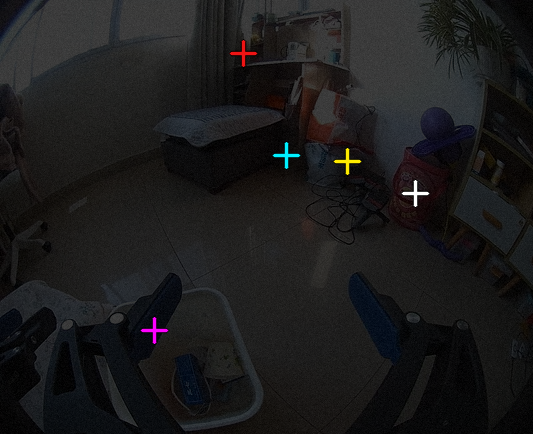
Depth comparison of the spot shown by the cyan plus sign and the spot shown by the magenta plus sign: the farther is the spot shown by the cyan plus sign.
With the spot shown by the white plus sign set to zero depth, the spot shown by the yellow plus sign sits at 11.5 inches.
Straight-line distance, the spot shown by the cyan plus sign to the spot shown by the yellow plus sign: 16.1 inches.
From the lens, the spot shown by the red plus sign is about 55.7 inches away.
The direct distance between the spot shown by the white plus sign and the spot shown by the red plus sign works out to 69.6 inches.
